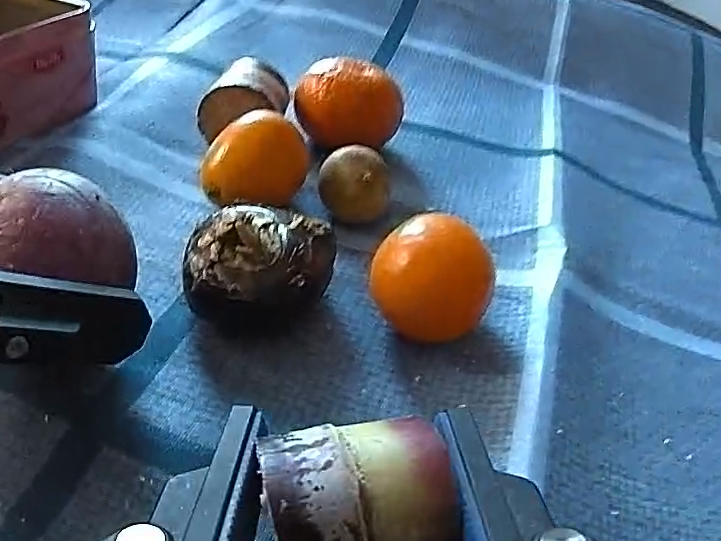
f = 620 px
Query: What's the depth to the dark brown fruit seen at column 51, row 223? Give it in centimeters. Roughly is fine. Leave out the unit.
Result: 13
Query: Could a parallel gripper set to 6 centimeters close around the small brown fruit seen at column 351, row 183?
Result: Yes.
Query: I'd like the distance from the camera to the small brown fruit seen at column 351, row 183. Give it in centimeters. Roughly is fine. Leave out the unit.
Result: 21
